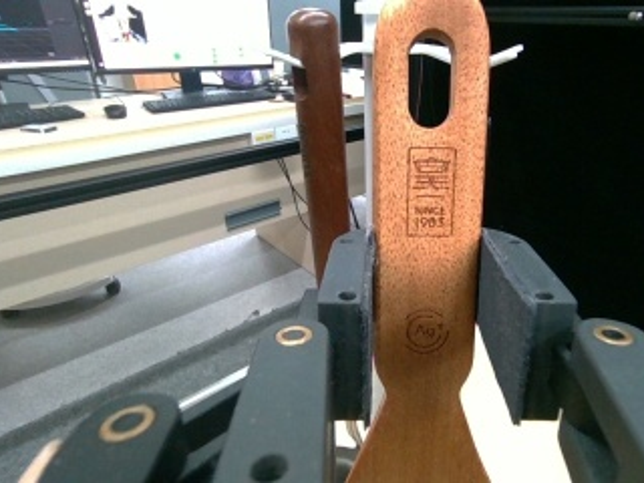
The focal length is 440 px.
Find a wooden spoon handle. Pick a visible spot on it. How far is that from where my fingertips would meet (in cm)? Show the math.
Where the fingertips would meet: pixel (418, 270), depth: about 11.4 cm
Wooden spoon handle: pixel (312, 31), depth: about 14.4 cm
Forward = object depth - fingertip depth = 14.4 - 11.4 = 3.0 cm
Right of the fingertips: about -3.2 cm
Down from the fingertips: about -7.7 cm
Distance = sqrt(forward^2 + right^2 + down^2) = sqrt(3.0^2 + (-3.2)^2 + (-7.7)^2) = 8.9 cm
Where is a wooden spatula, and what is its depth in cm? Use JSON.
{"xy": [429, 159], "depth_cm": 9.4}
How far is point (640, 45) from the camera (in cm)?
99.1
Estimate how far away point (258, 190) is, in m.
1.526
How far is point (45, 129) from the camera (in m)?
1.152
